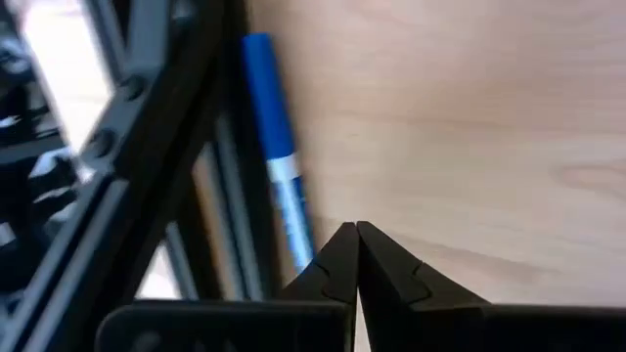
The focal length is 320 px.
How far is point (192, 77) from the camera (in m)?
0.104
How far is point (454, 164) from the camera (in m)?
0.104
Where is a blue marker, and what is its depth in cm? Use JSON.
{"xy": [264, 81], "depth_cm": 11.9}
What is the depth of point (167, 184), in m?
0.102
